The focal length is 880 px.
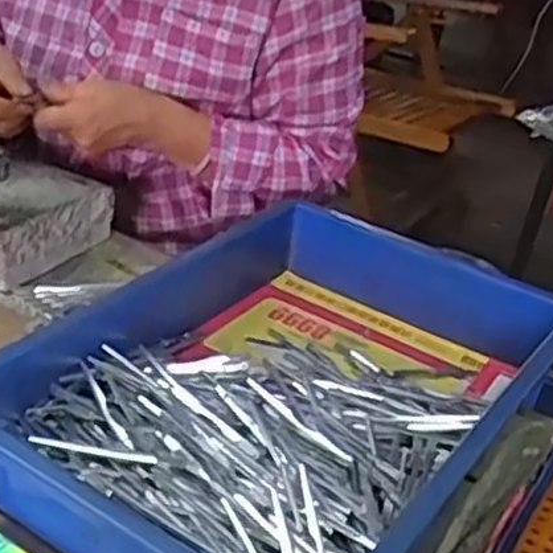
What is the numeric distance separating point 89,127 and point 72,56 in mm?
116

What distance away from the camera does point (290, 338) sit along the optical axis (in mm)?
741

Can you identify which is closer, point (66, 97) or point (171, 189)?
point (66, 97)

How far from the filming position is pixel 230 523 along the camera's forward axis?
1.644 ft

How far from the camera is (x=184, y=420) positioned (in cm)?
58.9

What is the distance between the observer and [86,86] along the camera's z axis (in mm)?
825

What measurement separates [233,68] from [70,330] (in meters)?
0.342

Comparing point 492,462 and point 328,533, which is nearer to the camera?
point 328,533

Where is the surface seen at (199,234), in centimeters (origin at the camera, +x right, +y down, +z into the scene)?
(-8.6, -4.6, 97.5)

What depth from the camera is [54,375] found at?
606 millimetres

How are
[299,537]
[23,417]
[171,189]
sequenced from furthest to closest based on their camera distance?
[171,189] → [23,417] → [299,537]

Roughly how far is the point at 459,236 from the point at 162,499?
1.853 m

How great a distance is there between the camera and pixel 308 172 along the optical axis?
905mm

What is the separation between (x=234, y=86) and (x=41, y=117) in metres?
0.188

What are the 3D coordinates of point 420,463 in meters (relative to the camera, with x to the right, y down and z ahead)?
(0.098, 0.129, 0.604)

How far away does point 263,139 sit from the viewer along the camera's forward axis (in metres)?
0.880

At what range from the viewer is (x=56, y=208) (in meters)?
0.793

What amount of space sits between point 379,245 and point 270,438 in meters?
0.252

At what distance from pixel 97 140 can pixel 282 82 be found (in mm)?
190

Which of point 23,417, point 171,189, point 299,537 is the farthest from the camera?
point 171,189

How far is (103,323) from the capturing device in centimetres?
65.0

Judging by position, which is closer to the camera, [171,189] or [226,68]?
[226,68]

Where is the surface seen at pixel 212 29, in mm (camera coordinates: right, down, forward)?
(-61, -231, 840)
